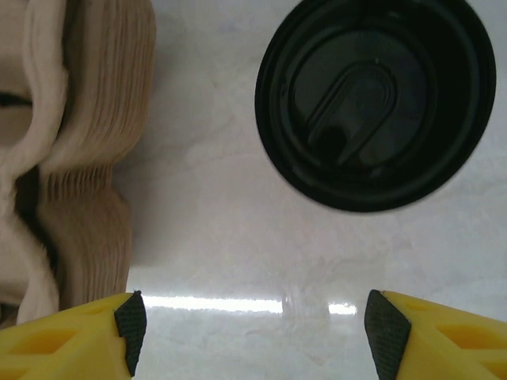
end effector lateral offset to the lids near column 374, row 104: right 0.05 meters
estimated depth of the lids near column 374, row 104: 0.13 meters
Cam view up-or-down from the gripper axis for the lids near column 374, row 104: up
